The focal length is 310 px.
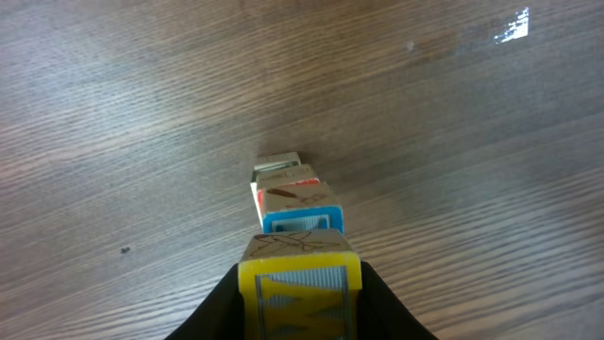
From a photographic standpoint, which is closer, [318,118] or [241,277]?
[241,277]

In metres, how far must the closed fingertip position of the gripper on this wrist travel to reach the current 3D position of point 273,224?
0.026

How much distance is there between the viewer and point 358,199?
0.243 meters

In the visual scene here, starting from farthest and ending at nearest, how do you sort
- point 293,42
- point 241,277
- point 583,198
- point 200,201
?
point 583,198 > point 200,201 > point 293,42 > point 241,277

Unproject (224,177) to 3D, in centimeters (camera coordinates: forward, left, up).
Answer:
(22.9, 5.8, -0.5)

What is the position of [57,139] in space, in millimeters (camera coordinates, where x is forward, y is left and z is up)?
(212, 172, 22)

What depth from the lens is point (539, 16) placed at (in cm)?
21.8

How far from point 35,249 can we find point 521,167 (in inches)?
15.27

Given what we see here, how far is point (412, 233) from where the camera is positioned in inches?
10.02

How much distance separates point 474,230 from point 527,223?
0.157ft

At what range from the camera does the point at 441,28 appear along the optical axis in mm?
215

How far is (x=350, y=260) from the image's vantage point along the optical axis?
0.077 m

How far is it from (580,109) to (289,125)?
0.754 ft

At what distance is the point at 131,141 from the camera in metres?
0.217

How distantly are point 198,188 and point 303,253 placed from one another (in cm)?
17.1

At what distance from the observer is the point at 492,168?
245 millimetres

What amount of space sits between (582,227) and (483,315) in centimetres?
11.7

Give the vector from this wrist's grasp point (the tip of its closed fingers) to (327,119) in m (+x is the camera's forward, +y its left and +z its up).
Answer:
(0.129, -0.020, 0.071)

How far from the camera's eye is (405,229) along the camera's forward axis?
253 millimetres

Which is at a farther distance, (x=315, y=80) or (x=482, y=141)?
(x=482, y=141)

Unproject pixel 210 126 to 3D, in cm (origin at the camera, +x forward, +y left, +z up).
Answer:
(21.9, 6.5, 3.2)

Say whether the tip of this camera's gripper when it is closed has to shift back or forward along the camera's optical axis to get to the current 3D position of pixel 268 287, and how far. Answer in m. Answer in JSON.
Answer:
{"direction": "back", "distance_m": 0.019}

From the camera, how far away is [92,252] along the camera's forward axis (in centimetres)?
23.6

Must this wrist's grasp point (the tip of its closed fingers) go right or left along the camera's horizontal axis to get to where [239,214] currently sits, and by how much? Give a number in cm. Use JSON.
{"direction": "left", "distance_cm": 4.8}

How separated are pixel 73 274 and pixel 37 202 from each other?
0.204 ft

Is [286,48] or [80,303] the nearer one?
[286,48]

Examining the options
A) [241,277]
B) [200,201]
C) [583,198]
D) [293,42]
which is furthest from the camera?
[583,198]
